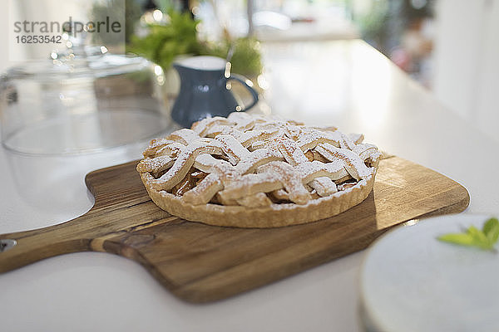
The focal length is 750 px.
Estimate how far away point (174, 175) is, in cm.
80.3
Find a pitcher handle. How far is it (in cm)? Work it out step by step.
Position in the image: (247, 86)
Edges: (236, 74), (255, 104)
Size in pixels = √((255 - 236)² + (104 - 74)²) = 36 px
Actual size ≈ 5.0 cm
Depth = focal length · actual size / size in pixels = 750 · 5.0 / 36 = 104.2 cm
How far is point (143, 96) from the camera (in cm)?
111.0
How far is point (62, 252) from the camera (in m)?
0.755
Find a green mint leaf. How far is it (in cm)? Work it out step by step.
Position in the image: (458, 239)
Edges: (437, 237), (474, 241)
Size in pixels = √((474 - 437)² + (241 - 237)²) = 37 px
Actual size ≈ 3.2 cm
Depth = focal length · actual size / size in pixels = 750 · 3.2 / 37 = 64.9 cm
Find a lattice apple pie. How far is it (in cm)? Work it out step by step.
Position in the image: (257, 171)
Edges: (139, 171), (375, 171)
Size in pixels = 375 - 139 = 236 px
Actual size ≈ 25.3 cm
Depth = focal length · actual size / size in pixels = 750 · 25.3 / 236 = 80.4 cm
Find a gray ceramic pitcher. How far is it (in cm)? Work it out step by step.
Position in the image: (205, 90)
Edges: (177, 96), (247, 84)
Size in pixels = √((247 - 177)² + (96 - 84)²) = 71 px
Actual size ≈ 9.8 cm
Depth = focal length · actual size / size in pixels = 750 · 9.8 / 71 = 103.5 cm
